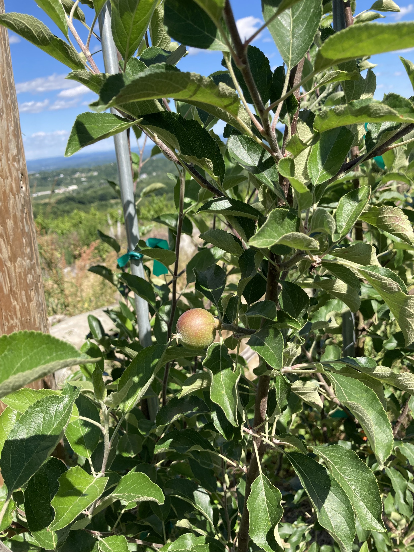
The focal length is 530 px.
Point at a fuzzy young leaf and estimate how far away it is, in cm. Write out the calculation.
Location: (366, 413)
Opposite edges: (339, 374), (389, 453)
Apparent size = sqrt((389 - 339)^2 + (453 - 374)^2) = 93 px
Actual size ≈ 7.6 cm
Distance from the camera = focal length * actual size / apparent size = 530 * 7.6 / 93 = 43.3 cm
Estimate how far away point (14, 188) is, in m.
0.708
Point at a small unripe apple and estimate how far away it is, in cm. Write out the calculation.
Location: (196, 328)
Opposite edges: (185, 345), (208, 311)
Apparent size = sqrt((208 - 185)^2 + (345 - 311)^2) = 41 px
Actual size ≈ 3.6 cm
Distance from the camera = focal length * actual size / apparent size = 530 * 3.6 / 41 = 46.5 cm
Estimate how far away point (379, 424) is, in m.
0.424
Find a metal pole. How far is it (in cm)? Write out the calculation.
Location: (125, 190)
Opposite edges: (105, 5), (152, 419)
Apparent size = sqrt((152 - 105)^2 + (419 - 5)^2) = 417 px
Actual size ≈ 55.7 cm
Distance from the camera = focal length * actual size / apparent size = 530 * 55.7 / 417 = 70.8 cm
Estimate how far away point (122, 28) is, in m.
0.396
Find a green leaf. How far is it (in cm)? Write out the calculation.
Location: (171, 89)
Opposite edges: (101, 91), (235, 93)
Apparent size = sqrt((235 - 101)^2 + (93 - 91)^2) = 134 px
Actual size ≈ 8.8 cm
Distance from the camera = focal length * actual size / apparent size = 530 * 8.8 / 134 = 34.8 cm
